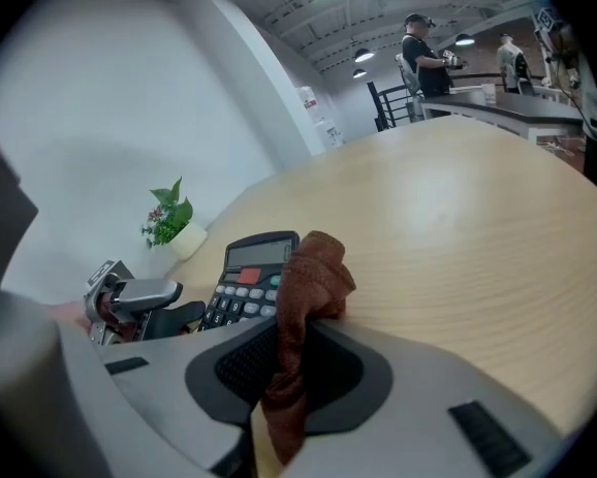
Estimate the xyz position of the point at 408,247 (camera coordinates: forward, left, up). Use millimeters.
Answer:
(126, -100, -8)

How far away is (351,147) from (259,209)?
360 mm

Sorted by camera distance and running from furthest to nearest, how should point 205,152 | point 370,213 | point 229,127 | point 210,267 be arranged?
point 229,127, point 205,152, point 210,267, point 370,213

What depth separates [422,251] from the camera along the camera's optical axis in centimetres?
11.5

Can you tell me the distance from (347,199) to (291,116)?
1088 millimetres

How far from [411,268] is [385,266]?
0.86 inches

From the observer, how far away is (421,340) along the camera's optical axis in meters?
0.07

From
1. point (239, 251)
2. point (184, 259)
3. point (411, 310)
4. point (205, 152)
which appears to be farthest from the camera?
point (205, 152)

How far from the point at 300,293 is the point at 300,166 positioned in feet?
1.86

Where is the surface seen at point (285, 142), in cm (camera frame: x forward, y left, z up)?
(107.1, 9.6, 73.0)

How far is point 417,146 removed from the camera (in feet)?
0.84

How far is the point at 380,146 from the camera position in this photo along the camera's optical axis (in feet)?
1.15

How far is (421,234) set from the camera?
4.97 inches

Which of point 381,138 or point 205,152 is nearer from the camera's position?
point 381,138

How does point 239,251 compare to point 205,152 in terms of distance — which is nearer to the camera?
point 239,251

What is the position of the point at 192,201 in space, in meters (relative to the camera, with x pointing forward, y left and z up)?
(0.562, 0.437, 0.153)

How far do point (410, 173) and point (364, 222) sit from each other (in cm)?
12.7

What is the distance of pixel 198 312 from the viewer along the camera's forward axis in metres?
0.15

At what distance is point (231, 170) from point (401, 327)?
2.967 feet

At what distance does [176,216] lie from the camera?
384 mm

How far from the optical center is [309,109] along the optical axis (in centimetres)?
143.3

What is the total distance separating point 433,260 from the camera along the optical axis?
0.10 m

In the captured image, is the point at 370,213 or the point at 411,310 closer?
the point at 411,310
